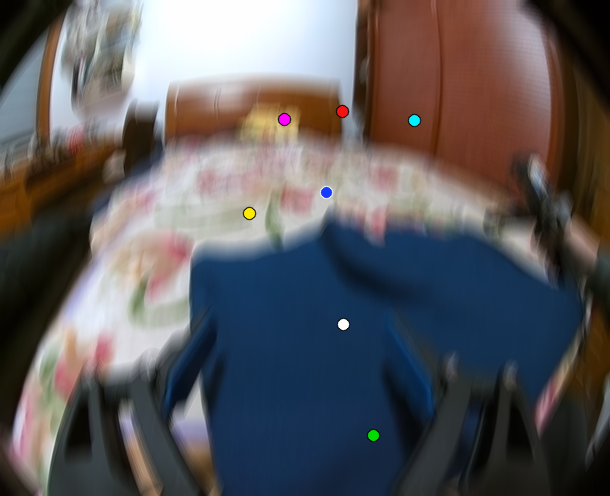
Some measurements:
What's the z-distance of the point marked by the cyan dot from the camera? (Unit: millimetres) 1107
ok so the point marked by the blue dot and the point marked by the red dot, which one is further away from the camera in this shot point marked by the red dot
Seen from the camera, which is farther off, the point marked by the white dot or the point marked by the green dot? point marked by the white dot
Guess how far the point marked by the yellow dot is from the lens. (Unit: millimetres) 447
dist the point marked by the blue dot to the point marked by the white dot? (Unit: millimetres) 458
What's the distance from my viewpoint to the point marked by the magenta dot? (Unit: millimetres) 1511
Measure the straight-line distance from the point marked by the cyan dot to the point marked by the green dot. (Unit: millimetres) 1503
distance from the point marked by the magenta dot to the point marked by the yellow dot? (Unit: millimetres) 1404
